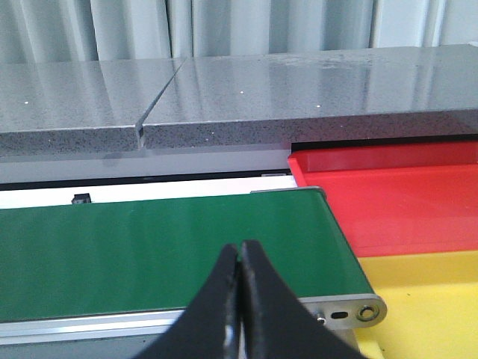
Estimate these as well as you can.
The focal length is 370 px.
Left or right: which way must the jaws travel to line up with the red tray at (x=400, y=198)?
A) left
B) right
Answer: B) right
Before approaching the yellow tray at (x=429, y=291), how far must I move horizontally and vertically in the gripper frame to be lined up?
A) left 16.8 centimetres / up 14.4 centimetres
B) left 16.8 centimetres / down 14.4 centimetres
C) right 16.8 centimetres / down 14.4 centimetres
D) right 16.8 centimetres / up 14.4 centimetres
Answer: C) right 16.8 centimetres / down 14.4 centimetres
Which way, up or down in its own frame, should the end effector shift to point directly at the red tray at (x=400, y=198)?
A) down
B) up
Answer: A) down
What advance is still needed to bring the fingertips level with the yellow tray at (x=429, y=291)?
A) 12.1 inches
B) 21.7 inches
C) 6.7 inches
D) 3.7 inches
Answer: C) 6.7 inches
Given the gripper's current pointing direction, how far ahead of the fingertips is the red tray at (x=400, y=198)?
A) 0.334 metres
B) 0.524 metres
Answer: A) 0.334 metres
